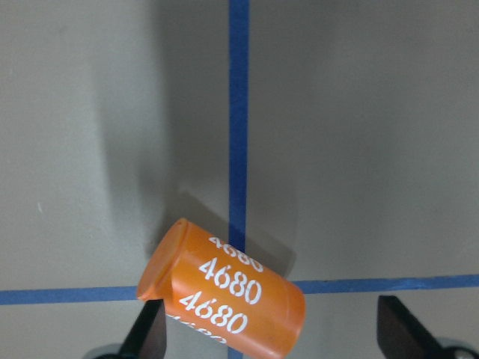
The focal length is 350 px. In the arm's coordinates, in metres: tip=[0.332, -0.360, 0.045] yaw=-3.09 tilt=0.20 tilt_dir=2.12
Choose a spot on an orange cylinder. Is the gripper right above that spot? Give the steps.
Orange cylinder: pixel (215, 289)
Going straight down, the gripper lands at: (266, 299)
Offset right in the picture ~ -0.025 m
Offset up in the picture ~ 0.010 m
Picture right, in the arm's axes = (cos(yaw), sin(yaw)) = (cos(-3.09), sin(-3.09)) = (-0.999, -0.052)
Picture up, in the arm's axes = (-sin(yaw), cos(yaw)) = (0.052, -0.999)
Move = offset right * picture right + offset up * picture up = -0.025 * (-0.999, -0.052) + 0.010 * (0.052, -0.999) = (0.025, -0.009) m
New position = tip + move = (0.332, -0.360) + (0.025, -0.009) = (0.357, -0.369) m
Distance to move = sqrt(0.025**2 + (-0.009)**2) = 0.027 m
Lined up (within 0.02 m)? 0.027 >= 0.02, so no
